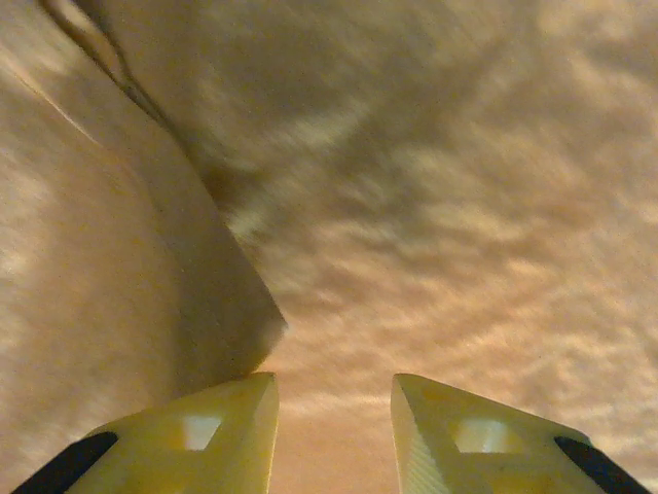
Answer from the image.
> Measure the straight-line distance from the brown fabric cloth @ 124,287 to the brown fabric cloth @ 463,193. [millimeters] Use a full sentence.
In the real scene, the brown fabric cloth @ 124,287 and the brown fabric cloth @ 463,193 are separated by 94 mm, point to point.
